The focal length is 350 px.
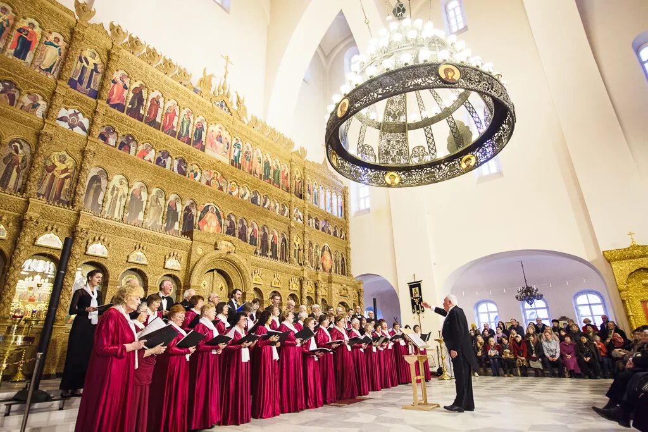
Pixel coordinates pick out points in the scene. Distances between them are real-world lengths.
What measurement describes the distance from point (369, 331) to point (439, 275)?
269 inches

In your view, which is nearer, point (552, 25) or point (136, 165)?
point (136, 165)

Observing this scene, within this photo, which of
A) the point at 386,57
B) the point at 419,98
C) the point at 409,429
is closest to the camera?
the point at 409,429

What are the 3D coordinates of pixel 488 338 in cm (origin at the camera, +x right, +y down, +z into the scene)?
(592, 441, 1252)

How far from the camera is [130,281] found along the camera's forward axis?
3.62 metres

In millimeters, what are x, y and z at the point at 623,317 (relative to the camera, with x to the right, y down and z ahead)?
(9185, 3123, 10688)

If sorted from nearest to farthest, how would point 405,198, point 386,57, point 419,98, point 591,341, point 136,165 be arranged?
point 386,57 → point 419,98 → point 136,165 → point 591,341 → point 405,198

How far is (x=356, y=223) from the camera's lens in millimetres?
17500

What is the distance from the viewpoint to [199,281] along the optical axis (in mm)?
9320

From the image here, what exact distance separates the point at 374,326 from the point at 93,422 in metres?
7.27

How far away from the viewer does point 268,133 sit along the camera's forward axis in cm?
1330

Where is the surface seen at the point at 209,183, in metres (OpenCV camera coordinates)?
(-3.49, -1.00, 10.61)

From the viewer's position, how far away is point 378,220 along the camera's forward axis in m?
16.7

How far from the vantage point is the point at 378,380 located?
8.58 m

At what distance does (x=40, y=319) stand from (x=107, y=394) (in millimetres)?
4938

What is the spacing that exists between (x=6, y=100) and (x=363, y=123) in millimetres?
7267

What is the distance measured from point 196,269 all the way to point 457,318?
6.60m

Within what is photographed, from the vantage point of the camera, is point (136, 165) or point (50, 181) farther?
point (136, 165)

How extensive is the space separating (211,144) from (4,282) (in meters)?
6.21

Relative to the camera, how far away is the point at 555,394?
23.7 feet

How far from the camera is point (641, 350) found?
490 centimetres

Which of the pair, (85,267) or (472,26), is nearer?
(85,267)

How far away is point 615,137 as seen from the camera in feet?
37.5
